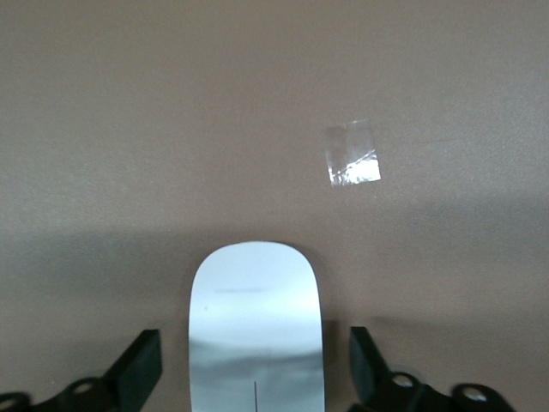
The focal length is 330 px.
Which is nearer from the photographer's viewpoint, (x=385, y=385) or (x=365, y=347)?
(x=385, y=385)

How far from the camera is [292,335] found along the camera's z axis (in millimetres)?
146

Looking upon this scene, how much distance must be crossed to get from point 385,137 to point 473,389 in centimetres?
10.6

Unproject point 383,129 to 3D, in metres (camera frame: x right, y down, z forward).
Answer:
(0.050, -0.038, 0.157)

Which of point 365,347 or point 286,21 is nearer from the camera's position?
point 365,347

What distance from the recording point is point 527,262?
0.156 m

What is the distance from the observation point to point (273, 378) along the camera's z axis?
0.480ft

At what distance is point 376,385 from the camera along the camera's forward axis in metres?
0.110

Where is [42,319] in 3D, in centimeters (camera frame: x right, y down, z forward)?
(-11.7, 5.5, 16.4)

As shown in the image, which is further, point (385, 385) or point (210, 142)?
point (210, 142)

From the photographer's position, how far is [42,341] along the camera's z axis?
0.539ft

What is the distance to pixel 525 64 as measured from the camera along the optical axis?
0.155m

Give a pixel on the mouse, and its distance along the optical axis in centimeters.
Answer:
(256, 330), 14.7 centimeters

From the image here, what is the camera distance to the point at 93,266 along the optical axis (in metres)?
0.163

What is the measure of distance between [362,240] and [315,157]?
0.149 feet

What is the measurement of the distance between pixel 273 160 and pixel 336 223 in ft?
0.140

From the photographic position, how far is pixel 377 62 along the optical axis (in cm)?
15.7
